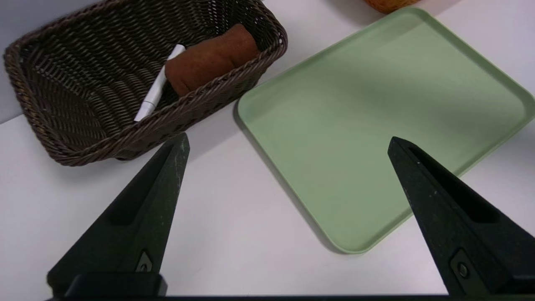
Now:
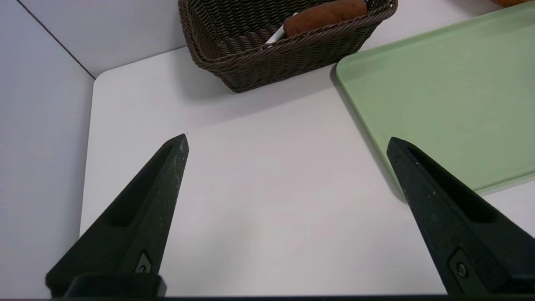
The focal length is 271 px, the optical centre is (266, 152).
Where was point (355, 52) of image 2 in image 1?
[255, 86]
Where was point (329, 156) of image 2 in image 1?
[252, 218]
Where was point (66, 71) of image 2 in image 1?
out of view
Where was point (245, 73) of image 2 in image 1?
[130, 146]
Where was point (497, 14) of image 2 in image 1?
[379, 23]
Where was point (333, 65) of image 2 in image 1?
[234, 103]
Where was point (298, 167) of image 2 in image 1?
[221, 240]
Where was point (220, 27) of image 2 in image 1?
[85, 78]
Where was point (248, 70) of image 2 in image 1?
[133, 143]
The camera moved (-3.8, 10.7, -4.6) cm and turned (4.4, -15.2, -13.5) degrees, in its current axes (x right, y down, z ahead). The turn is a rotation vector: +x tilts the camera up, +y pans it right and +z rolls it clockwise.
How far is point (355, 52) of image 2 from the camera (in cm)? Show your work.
In image 1: (255, 86)
Lens distortion: small
Corrected for the turn = (255, 86) rotated by (-4.4, 15.2, 13.5) degrees = (341, 114)
Disparity in y = 114 - 52 = 62 px
Pixels from centre = 114 - 152 = -38 px
Depth = (focal length × move down - pixels from centre × move ahead) / disparity = (271 × 10.7 - (-38) × (-4.6)) / 62 = (2899.7 - 174.8) / 62 = 2724.9 / 62 = 44.0 cm
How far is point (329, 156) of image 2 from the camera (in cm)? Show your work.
In image 1: (252, 218)
Lens distortion: small
Corrected for the turn = (252, 218) rotated by (-4.4, 15.2, 13.5) degrees = (306, 245)
Disparity in y = 245 - 156 = 89 px
Pixels from centre = 245 - 152 = 93 px
Depth = (focal length × move down - pixels from centre × move ahead) / disparity = (271 × 10.7 - 93 × (-4.6)) / 89 = (2899.7 - (-427.8)) / 89 = 3327.5 / 89 = 37.4 cm
